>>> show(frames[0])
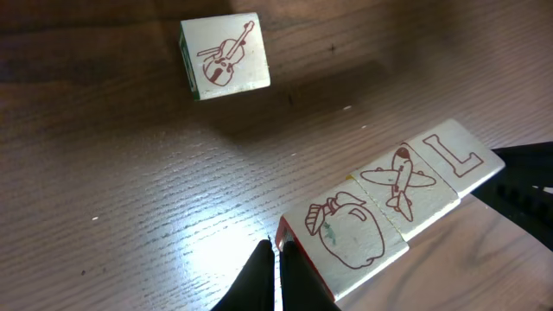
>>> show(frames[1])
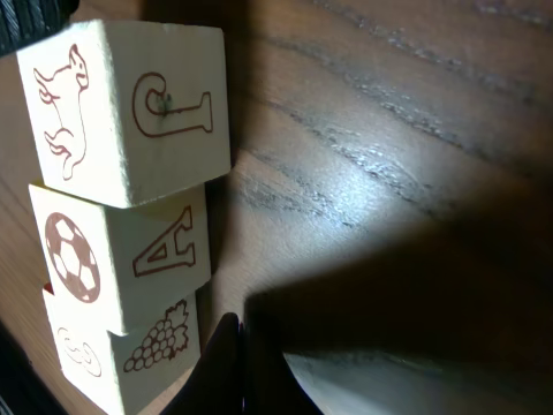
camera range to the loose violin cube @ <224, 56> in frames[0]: 11.0 cm
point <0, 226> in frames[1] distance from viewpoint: 17.6 cm
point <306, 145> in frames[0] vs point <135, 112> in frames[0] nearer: point <135, 112> in frames[0]
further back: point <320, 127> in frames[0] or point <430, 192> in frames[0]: point <320, 127> in frames[0]
